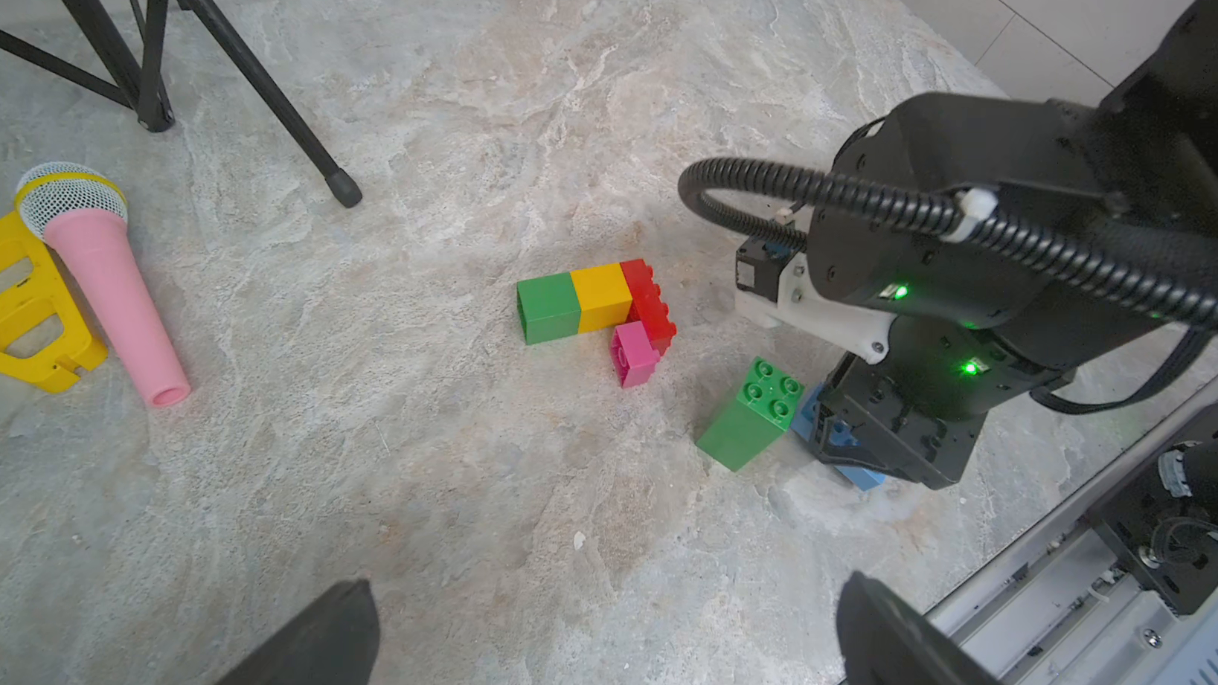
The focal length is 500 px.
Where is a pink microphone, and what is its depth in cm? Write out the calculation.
Pixel: (71, 204)
Edge pixels: (43, 164), (185, 375)
Apparent span = √((185 - 43)² + (375 - 164)²) = 254 px
Real span ≈ 15.7 cm
Distance = focal length · real span / apparent span = 500 · 15.7 / 254 = 30.9 cm
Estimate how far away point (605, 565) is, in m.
0.29
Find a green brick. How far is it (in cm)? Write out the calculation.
Pixel: (755, 417)
Edge pixels: (729, 401), (779, 436)
Apparent span = √((779 - 729)² + (436 - 401)²) = 61 px
Real span ≈ 3.2 cm
Distance = focal length · real span / apparent span = 500 · 3.2 / 61 = 26.2 cm
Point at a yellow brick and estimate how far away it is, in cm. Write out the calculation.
Pixel: (601, 287)
Edge pixels: (596, 267), (607, 326)
Apparent span = √((607 - 596)² + (326 - 267)²) = 60 px
Real span ≈ 4.0 cm
Distance = focal length · real span / apparent span = 500 · 4.0 / 60 = 33.3 cm
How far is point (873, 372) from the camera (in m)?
0.26
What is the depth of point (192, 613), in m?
0.25
